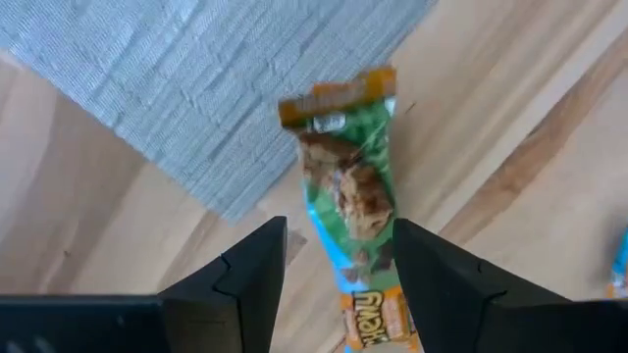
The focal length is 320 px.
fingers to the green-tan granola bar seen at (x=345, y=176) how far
Around 0.020 m, I'd say.

